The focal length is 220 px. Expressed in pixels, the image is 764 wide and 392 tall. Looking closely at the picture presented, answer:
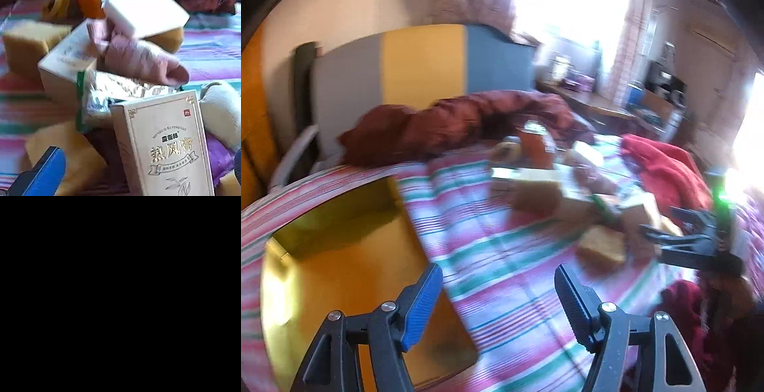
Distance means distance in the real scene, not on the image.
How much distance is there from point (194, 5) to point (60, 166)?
1.137 ft

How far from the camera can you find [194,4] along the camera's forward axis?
35.1cm

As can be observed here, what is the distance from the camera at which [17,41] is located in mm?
236

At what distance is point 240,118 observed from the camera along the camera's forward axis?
18.8 cm

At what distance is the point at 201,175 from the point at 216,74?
191 mm

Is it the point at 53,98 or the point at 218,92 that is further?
the point at 53,98

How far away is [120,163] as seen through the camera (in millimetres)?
189

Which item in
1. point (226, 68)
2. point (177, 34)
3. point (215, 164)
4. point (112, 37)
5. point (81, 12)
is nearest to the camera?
point (215, 164)

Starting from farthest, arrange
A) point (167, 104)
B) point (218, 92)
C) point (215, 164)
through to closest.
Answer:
1. point (218, 92)
2. point (215, 164)
3. point (167, 104)

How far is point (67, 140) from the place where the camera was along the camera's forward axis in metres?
0.189

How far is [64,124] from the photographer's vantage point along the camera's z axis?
199 mm

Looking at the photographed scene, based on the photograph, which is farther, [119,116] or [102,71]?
[102,71]

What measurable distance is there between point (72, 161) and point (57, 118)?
0.237 ft

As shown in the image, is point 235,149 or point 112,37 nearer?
point 235,149

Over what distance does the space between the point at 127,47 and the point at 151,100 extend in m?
0.099

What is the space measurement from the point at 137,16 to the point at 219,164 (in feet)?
0.558

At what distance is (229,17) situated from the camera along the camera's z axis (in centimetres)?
38.3

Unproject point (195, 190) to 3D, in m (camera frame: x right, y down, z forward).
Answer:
(0.049, 0.063, 0.136)

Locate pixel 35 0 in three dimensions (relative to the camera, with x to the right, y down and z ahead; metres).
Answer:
(-0.176, -0.188, 0.392)

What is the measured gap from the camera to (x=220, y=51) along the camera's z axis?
1.049ft

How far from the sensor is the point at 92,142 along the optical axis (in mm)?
196

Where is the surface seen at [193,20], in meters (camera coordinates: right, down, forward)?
(0.127, -0.137, 0.365)

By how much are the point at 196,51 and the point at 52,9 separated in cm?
23.3
